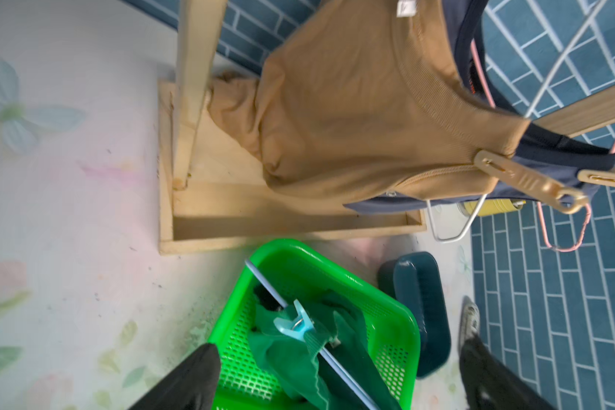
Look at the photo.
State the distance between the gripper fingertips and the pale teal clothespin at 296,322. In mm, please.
I'd put it at 222 mm.
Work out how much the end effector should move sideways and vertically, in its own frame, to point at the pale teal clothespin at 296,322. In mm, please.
The alignment correction needed for the pale teal clothespin at 296,322 in the end effector's frame is 49 mm left and 163 mm down.
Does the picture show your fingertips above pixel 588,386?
Yes.
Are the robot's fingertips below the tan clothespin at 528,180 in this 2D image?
Yes.
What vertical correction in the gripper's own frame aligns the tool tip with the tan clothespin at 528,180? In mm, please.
The TCP, moving up or down in the gripper's frame to center on the tan clothespin at 528,180, needs to go 23 mm up.
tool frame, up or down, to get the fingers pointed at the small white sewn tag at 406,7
In the gripper's own frame, the vertical direction toward the small white sewn tag at 406,7 is up.
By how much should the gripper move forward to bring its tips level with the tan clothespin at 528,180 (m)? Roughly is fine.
0.10 m.
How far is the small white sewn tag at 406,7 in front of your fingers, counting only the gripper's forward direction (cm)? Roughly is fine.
The small white sewn tag at 406,7 is 22 cm ahead.
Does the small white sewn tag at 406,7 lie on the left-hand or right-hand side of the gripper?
I'd say right.
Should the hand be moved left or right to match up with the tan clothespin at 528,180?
Confirmed: right.
